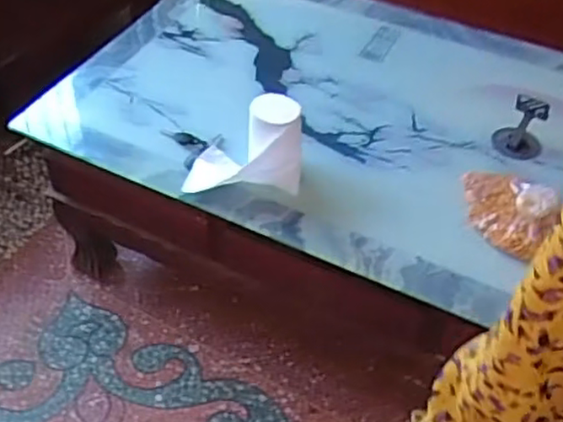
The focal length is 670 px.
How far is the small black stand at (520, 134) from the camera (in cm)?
123.1
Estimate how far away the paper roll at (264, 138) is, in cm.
115.4
